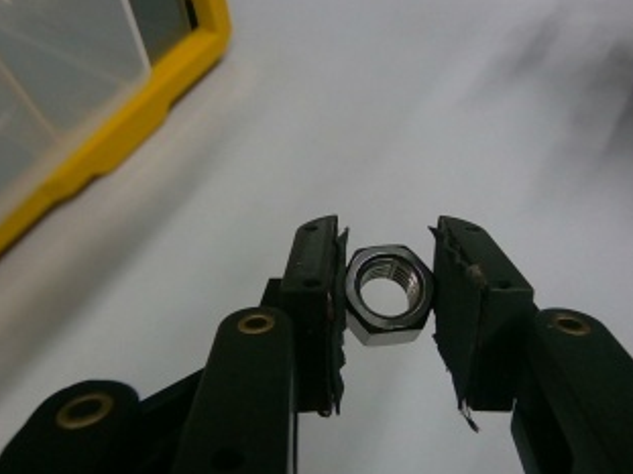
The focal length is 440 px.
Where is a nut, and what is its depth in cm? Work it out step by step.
Position in the image: (385, 261)
Endpoints: (389, 247), (389, 342)
Span in the image = 342 - 247 = 95 px
Actual span: about 2.3 cm
Depth = focal length * actual span / span in the image = 440 * 2.3 / 95 = 10.7 cm
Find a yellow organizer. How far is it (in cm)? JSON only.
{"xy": [123, 129], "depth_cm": 24.3}
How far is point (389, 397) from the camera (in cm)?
19.5
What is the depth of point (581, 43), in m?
0.325
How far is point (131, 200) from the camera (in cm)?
24.1
